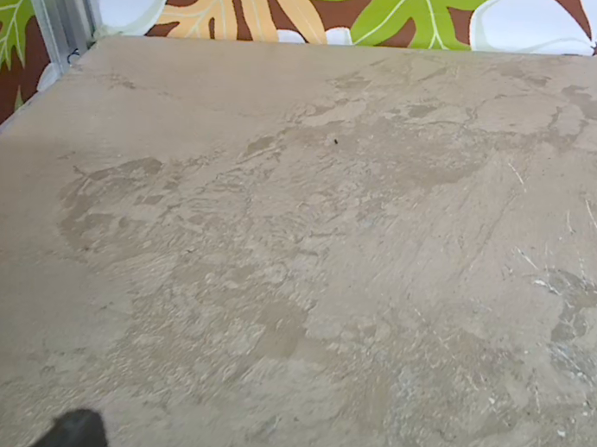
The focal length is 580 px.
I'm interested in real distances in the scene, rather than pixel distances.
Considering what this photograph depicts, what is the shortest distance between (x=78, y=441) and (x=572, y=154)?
32.9 cm

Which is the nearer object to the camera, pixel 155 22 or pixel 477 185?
pixel 477 185

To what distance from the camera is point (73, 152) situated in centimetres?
39.0

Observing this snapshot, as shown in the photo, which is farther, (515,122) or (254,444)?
(515,122)

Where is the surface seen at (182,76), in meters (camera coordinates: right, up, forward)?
(-0.086, 0.109, 0.455)

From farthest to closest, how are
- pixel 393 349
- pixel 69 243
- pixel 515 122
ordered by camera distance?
pixel 515 122 > pixel 69 243 > pixel 393 349

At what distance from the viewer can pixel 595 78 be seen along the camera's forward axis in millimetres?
410

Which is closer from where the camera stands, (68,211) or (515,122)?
(68,211)

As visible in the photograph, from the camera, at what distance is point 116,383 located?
0.877ft

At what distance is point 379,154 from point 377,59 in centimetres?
12.4

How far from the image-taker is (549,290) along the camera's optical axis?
275 millimetres

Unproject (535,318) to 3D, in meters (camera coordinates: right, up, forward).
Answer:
(0.110, -0.040, 0.265)

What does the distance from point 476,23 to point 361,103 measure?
0.162 metres

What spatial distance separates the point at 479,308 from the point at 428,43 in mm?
302

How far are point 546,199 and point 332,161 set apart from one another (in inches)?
5.15

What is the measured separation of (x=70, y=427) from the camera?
0.100m

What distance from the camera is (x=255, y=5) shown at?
517 millimetres

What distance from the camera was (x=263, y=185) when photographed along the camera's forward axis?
1.156 feet

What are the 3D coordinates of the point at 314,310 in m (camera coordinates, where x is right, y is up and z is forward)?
(0.010, -0.035, 0.282)

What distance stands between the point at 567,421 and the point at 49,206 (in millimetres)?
285

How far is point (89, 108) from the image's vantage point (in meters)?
0.429

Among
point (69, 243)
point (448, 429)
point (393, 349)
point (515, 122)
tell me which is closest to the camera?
point (448, 429)

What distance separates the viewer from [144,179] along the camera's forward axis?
1.198ft
